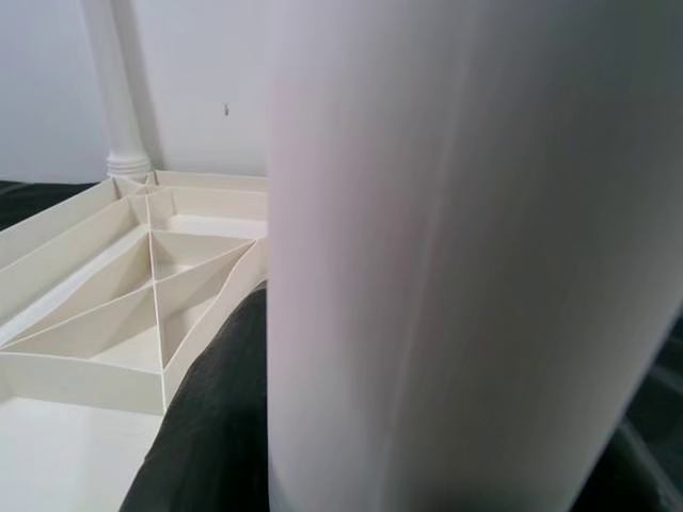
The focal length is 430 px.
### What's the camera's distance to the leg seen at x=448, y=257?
approx. 5.0 centimetres

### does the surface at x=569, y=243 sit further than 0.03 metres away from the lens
yes

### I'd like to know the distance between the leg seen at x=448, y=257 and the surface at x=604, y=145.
approx. 2.0 centimetres

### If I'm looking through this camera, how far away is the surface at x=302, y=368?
approx. 6.2 centimetres

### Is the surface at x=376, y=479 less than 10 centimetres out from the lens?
yes

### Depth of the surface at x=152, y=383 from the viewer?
approx. 22.9 centimetres

